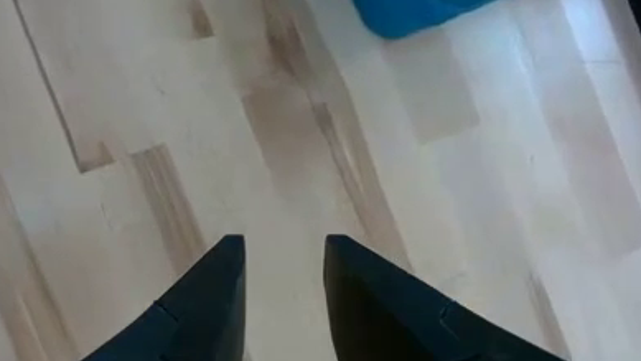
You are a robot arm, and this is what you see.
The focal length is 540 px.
point (66, 213) camera range (centimetres) ... 23.9
sensor-to-point (455, 98) distance (centimetres) ... 32.3
d_depth(point (597, 234), point (264, 196)) (centimetres) ... 7.7
camera-to-point (595, 132) distance (centimetres) ... 36.0
camera range to point (35, 338) (centimetres) ... 23.1
spatial distance point (455, 98) to point (66, 213) (centimetres) ... 22.2
